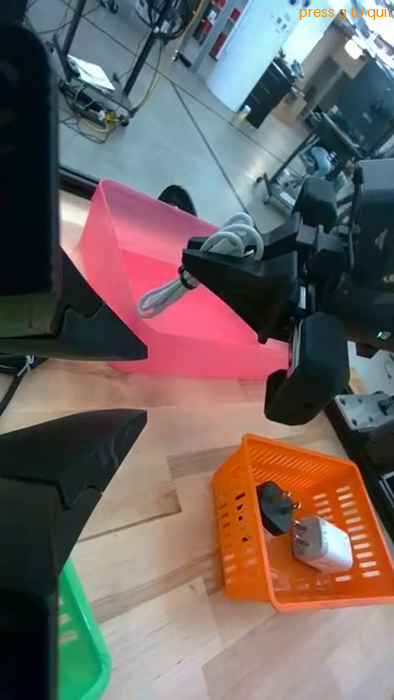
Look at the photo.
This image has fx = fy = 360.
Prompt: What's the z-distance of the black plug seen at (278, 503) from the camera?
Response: 27.1 cm

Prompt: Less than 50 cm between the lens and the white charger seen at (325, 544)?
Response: yes

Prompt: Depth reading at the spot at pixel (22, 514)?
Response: 4.8 cm

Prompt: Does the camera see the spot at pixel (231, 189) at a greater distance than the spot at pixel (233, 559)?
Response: yes

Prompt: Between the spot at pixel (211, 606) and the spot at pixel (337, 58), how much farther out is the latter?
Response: 376.5 cm

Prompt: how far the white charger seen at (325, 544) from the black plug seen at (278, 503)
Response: 5.8 cm

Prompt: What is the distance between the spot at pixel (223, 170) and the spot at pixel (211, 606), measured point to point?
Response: 395.7 cm

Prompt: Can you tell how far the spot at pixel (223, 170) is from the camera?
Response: 361.0 cm

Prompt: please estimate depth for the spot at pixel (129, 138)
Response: 269.5 cm

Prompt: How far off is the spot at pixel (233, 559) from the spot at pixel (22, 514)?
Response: 23.7 cm

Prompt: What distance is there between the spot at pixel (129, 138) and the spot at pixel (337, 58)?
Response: 303.9 cm

